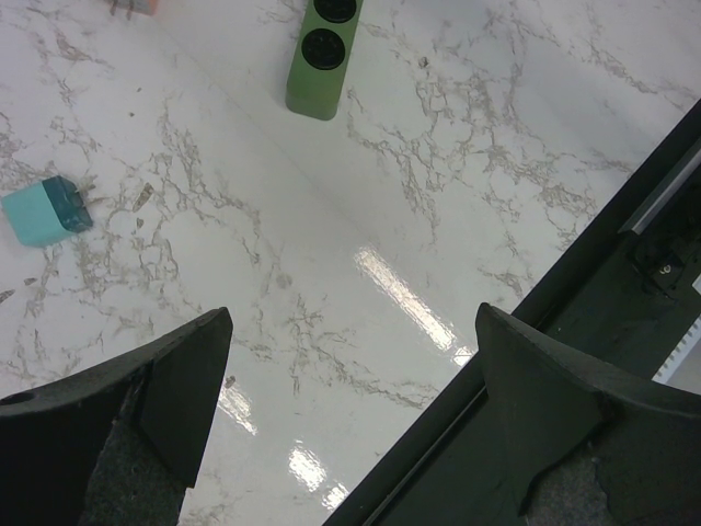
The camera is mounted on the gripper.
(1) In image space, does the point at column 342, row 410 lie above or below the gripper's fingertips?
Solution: Below
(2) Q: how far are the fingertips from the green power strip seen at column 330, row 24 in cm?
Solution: 31.2 cm
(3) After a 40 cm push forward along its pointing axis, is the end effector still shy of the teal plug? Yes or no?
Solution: No
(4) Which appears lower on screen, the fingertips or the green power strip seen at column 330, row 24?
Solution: The fingertips
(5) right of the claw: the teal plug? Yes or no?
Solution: No
